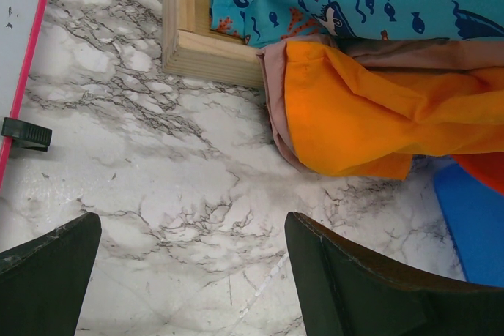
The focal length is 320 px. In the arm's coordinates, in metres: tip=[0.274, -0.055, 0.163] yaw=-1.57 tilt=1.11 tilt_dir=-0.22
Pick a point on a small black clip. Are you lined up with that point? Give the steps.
Small black clip: at (31, 135)
Where the gripper would land, going straight down: (132, 230)
Gap right in the picture ≈ -0.082 m
Gap up in the picture ≈ 0.062 m
Picture right, in the arm's axes = (cos(yaw), sin(yaw)) = (cos(-1.57), sin(-1.57)) = (0.001, -1.000)
Picture up, in the arm's axes = (-sin(yaw), cos(yaw)) = (1.000, 0.001)
Move = gap right × picture right + gap up × picture up = -0.082 × (0.001, -1.000) + 0.062 × (1.000, 0.001) = (0.062, 0.082) m
New position = tip + move = (0.274, -0.055) + (0.062, 0.082) = (0.336, 0.027) m
Distance to move = √(0.062² + 0.082²) = 0.103 m
Lined up (within 0.02 m)? 0.103 ≥ 0.02, so no
